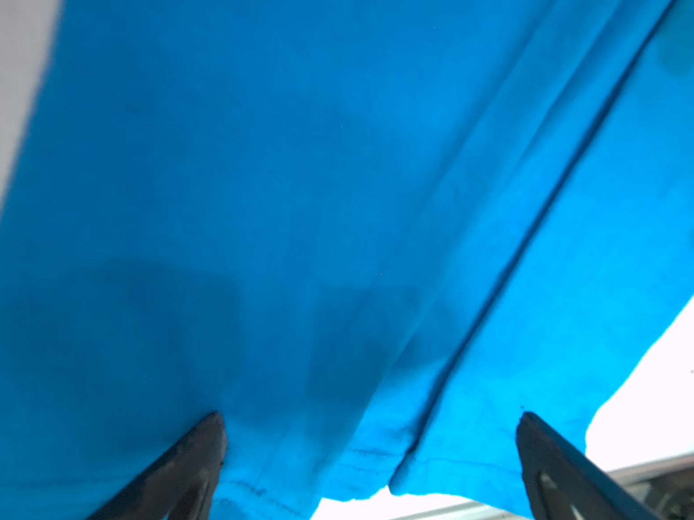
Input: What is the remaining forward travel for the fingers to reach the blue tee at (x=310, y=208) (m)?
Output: Around 0.021 m.
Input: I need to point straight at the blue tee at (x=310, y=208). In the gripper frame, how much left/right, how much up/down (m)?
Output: Left by 0.016 m, up by 0.062 m.
